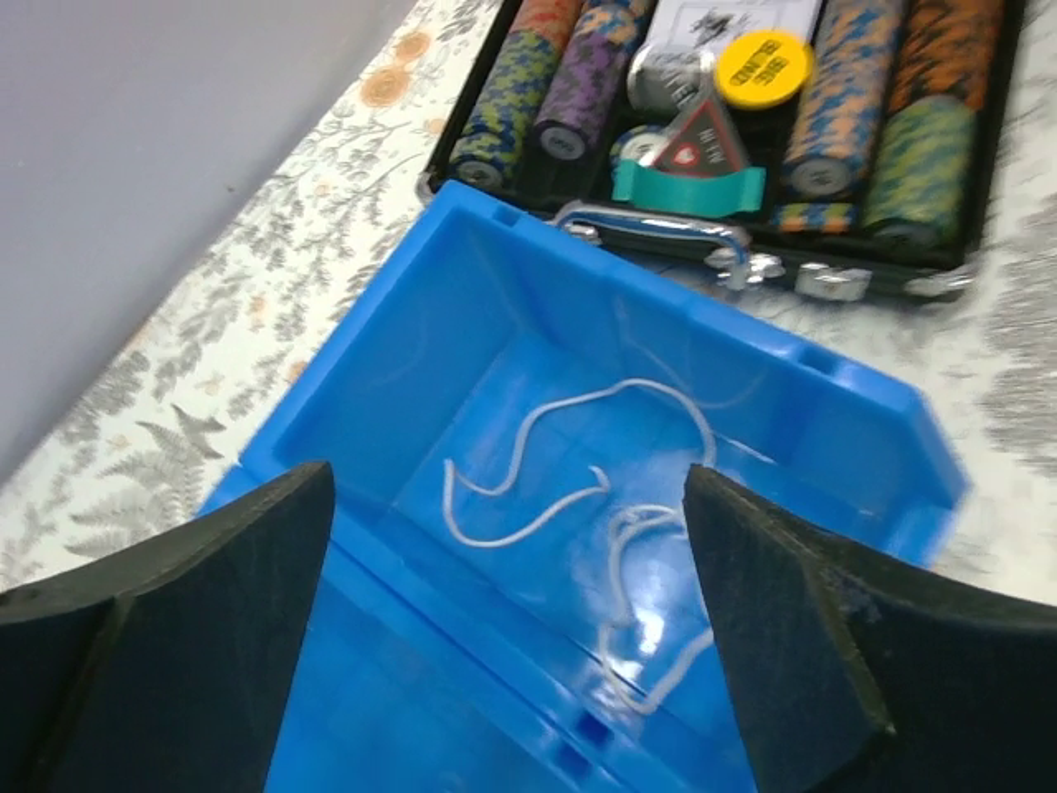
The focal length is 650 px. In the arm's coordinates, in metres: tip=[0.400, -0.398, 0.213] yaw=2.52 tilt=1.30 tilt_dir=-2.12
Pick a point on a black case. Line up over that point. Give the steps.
Black case: pixel (846, 268)
Going straight down, the gripper lands at: (609, 589)
Error right in the picture ≈ 0.125 m
Error up in the picture ≈ 0.139 m
Picture right, in the arm's axes = (cos(yaw), sin(yaw)) = (cos(2.52), sin(2.52)) = (-0.813, 0.582)
Picture up, in the arm's axes = (-sin(yaw), cos(yaw)) = (-0.582, -0.813)
Move = error right × picture right + error up × picture up = 0.125 × (-0.813, 0.582) + 0.139 × (-0.582, -0.813) = (-0.183, -0.040) m
New position = tip + move = (0.400, -0.398) + (-0.183, -0.040) = (0.217, -0.438) m
Length of the move = √((-0.183)² + (-0.040)²) = 0.187 m
Lined up already (within 0.02 m)? 0.187 ≥ 0.02, so no
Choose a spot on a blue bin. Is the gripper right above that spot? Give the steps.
Blue bin: pixel (492, 318)
Going straight down, the gripper lands at: (609, 589)
Error right in the picture ≈ -0.050 m
Error up in the picture ≈ 0.137 m
Picture right, in the arm's axes = (cos(yaw), sin(yaw)) = (cos(2.52), sin(2.52)) = (-0.813, 0.582)
Picture up, in the arm's axes = (-sin(yaw), cos(yaw)) = (-0.582, -0.813)
Move = error right × picture right + error up × picture up = -0.050 × (-0.813, 0.582) + 0.137 × (-0.582, -0.813) = (-0.039, -0.140) m
New position = tip + move = (0.400, -0.398) + (-0.039, -0.140) = (0.361, -0.538) m
Length of the move = √((-0.039)² + (-0.140)²) = 0.145 m
Lined up (within 0.02 m)? 0.145 ≥ 0.02, so no
